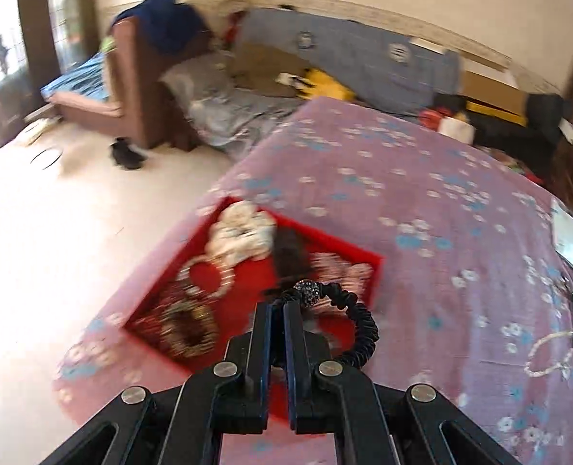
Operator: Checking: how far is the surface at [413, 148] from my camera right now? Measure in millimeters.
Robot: Its depth is about 639 mm.
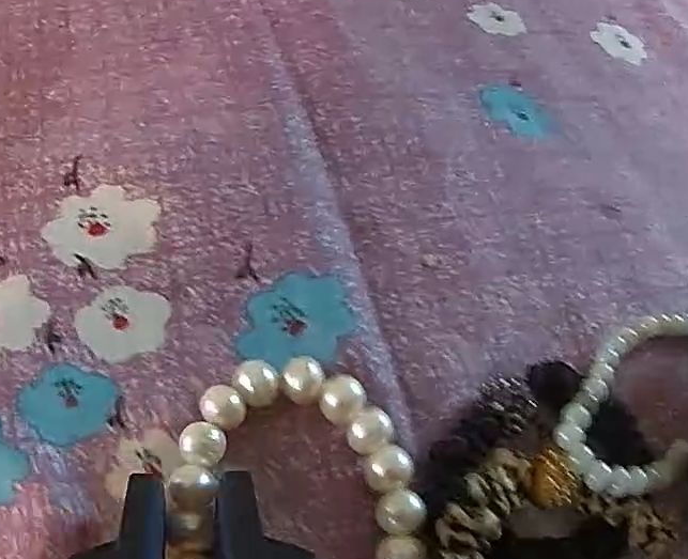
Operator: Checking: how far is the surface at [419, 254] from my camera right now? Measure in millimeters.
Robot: Its depth is about 162 mm.
